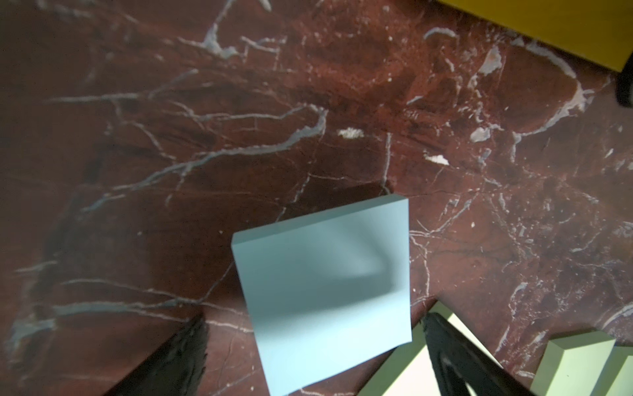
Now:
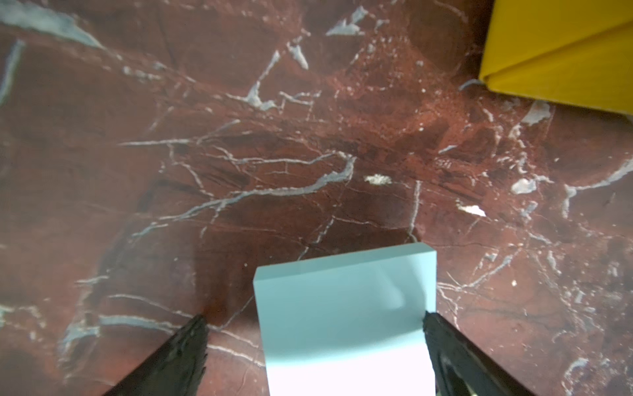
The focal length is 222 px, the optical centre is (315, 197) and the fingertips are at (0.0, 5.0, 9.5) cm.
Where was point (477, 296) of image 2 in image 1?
[443, 239]
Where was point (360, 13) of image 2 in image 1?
out of view
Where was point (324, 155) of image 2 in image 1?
[295, 108]
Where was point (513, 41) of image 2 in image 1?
out of view
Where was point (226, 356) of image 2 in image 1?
[209, 327]
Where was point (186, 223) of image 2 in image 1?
[146, 192]
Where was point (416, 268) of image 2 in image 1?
[391, 219]
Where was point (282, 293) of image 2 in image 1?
[263, 258]
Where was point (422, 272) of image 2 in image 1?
[396, 222]
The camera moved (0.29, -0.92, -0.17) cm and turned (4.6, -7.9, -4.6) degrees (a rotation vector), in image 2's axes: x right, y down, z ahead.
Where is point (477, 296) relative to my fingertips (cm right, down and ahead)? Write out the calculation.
In image 1: (443, 239)
Lens distortion: small, but non-square pixels can throw off triangulation
Estimated depth: about 11.4 cm
Right of the camera: about 8.3 cm
Down from the camera: about 4.8 cm
Offset = (right, down, depth) - fingertips = (8.3, 4.8, 11.4) - (0.0, 5.0, 9.5) = (8.3, -0.2, 1.9) cm
Would the fingertips close on that exact spot? no
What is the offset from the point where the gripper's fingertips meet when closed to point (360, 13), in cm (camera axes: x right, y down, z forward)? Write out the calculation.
In image 1: out of view, so can't triangulate
Estimated depth: about 8.4 cm
Right of the camera: about 1.7 cm
Down from the camera: about -6.5 cm
Offset = (right, down, depth) - fingertips = (1.7, -6.5, 8.4) - (0.0, 5.0, 9.5) = (1.7, -11.5, -1.1) cm
Would the fingertips close on that exact spot? no
